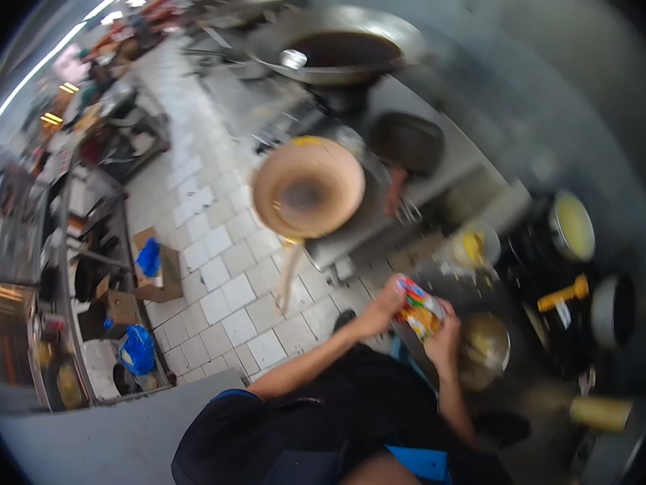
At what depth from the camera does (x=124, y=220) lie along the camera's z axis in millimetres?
1592

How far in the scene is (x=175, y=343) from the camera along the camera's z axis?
1.331 m

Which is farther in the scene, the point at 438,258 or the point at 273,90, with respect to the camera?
the point at 273,90

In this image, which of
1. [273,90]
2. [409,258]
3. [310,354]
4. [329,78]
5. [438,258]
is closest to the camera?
[310,354]

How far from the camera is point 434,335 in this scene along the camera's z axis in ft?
1.269

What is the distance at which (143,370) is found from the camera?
1065mm

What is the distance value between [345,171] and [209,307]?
1231mm

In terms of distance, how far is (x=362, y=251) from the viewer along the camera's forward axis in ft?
4.445

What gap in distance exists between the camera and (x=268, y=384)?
1.264 feet

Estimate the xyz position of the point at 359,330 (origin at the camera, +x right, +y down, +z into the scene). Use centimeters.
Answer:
(6.2, 15.1, 40.4)

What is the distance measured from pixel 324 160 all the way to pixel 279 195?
0.170 metres

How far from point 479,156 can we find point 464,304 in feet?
2.072

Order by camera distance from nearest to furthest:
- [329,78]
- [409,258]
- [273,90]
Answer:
[329,78] → [273,90] → [409,258]

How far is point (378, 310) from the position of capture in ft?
1.352

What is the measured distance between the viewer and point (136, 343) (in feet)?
3.590

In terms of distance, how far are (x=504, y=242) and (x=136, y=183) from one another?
92.58 inches

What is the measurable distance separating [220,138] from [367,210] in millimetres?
1678

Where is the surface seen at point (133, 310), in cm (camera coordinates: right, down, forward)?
(-127.2, 44.0, 126.0)

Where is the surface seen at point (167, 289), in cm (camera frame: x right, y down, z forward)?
(-96.6, 27.9, 130.1)

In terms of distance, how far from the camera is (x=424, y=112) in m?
0.797

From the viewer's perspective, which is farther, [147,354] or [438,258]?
[147,354]

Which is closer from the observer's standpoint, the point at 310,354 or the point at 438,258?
the point at 310,354

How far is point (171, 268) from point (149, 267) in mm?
153
